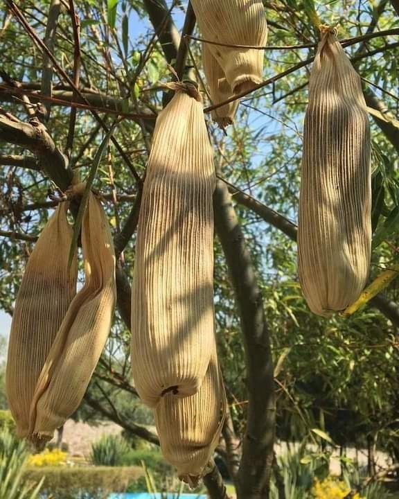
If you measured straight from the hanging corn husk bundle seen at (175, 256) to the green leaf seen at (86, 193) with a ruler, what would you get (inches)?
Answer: approx. 3.5 inches
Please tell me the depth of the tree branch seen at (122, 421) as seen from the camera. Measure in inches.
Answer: approx. 44.0 inches
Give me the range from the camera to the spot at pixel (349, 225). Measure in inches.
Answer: approx. 26.3 inches
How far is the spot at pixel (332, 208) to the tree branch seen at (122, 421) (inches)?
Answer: approx. 21.0 inches
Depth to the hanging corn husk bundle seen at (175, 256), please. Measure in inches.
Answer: approx. 26.2 inches
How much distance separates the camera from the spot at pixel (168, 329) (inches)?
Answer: approx. 25.9 inches
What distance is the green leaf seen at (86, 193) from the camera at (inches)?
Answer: approx. 27.9 inches
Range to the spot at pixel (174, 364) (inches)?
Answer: approx. 25.9 inches
